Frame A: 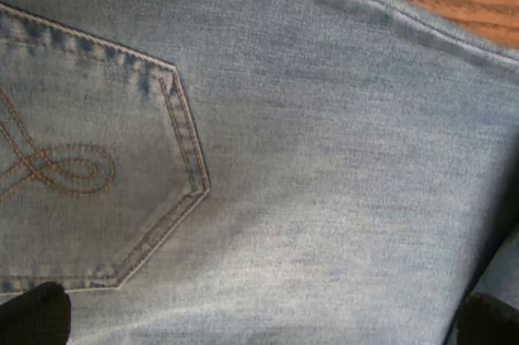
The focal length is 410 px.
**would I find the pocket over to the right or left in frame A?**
left

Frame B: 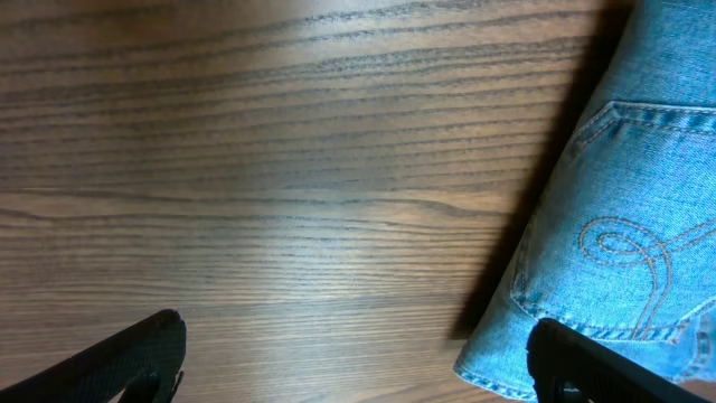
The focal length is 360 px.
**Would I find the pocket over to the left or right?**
right

